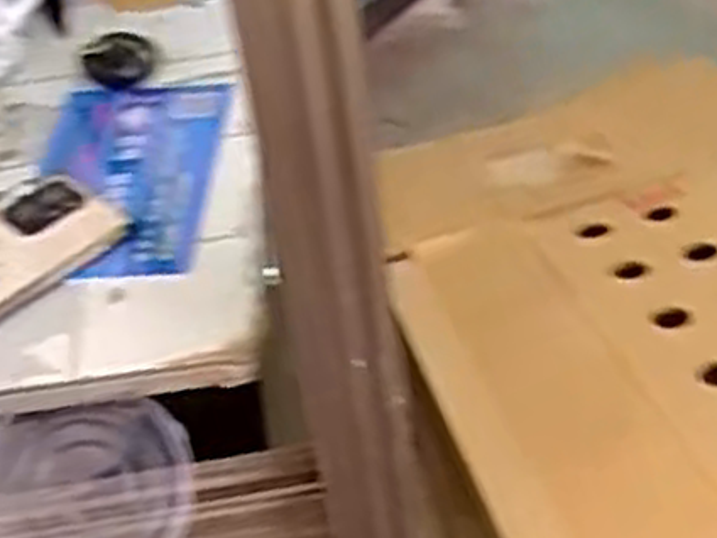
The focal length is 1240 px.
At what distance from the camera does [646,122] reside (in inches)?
45.40

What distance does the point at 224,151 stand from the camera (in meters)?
0.741

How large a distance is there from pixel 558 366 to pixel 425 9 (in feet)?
6.828

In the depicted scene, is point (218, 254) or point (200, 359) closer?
point (200, 359)

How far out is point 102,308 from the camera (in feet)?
2.146

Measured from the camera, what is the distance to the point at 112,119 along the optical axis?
0.784 m

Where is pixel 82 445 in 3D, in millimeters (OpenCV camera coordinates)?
(-149, 95, 666)

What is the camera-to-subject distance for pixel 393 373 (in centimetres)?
55.6

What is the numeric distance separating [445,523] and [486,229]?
0.287 meters

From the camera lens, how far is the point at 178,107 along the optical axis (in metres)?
0.790

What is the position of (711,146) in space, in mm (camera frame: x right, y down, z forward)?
(306, -106, 1078)

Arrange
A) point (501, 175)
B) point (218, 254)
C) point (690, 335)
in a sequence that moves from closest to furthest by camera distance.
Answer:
point (218, 254) → point (690, 335) → point (501, 175)

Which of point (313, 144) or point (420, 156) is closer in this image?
point (313, 144)

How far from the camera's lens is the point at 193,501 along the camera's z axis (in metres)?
0.681

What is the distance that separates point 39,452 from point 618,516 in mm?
323

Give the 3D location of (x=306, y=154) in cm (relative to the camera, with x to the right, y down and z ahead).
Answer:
(-2.2, -4.9, 53.3)

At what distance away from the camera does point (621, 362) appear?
0.806 meters

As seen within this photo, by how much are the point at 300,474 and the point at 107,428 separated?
10.8cm

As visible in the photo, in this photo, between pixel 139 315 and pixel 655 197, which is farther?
pixel 655 197

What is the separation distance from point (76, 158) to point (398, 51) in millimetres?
2030

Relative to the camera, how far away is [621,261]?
92.5 centimetres

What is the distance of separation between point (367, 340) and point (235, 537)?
0.186m

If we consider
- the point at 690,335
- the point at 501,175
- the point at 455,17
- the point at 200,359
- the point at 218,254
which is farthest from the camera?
the point at 455,17
